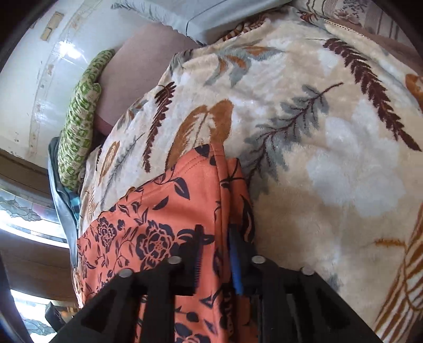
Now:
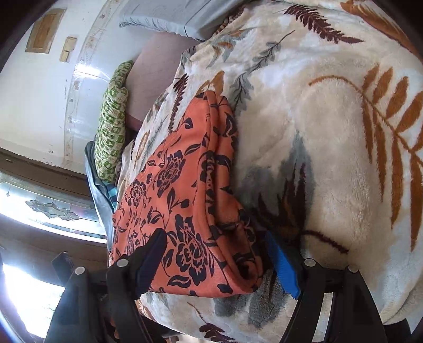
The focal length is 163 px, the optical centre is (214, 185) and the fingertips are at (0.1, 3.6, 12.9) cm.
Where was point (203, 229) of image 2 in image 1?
out of view
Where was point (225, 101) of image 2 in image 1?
[240, 172]
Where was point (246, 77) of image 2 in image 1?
[277, 143]
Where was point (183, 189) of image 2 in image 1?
[187, 299]
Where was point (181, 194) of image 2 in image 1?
[184, 302]
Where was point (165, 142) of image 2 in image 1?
[143, 192]
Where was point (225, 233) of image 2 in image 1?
out of view
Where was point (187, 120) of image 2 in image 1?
[178, 180]
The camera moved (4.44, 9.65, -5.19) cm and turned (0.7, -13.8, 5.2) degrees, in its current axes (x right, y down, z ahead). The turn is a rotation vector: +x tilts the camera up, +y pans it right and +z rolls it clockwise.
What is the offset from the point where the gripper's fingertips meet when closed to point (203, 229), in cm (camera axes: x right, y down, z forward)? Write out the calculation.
Same point in image 1: out of view, so can't triangulate
Estimated depth ≈ 11.3 cm
Right of the camera = (x − centre x) × depth ÷ focal length = (203 − 214) × 11.3 ÷ 163 = -0.8 cm
Down from the camera = (y − centre y) × depth ÷ focal length = (229 − 185) × 11.3 ÷ 163 = 3.1 cm
From the fingertips = (right, down, depth) − fingertips = (-0.8, 3.1, 11.3) − (0.1, 3.6, 12.9) = (-0.9, -0.5, -1.6) cm
Between the fingers? yes
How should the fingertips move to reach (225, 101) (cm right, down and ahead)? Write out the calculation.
Same point in image 1: (240, 172)
Lens distortion: too large to triangulate
Estimated depth ≈ 19.4 cm
Right of the camera ≈ 1.5 cm
Down from the camera ≈ -11.1 cm
From the fingertips = (right, down, depth) − fingertips = (1.5, -11.1, 19.4) − (0.1, 3.6, 12.9) = (1.4, -14.7, 6.5) cm
Between the fingers? no
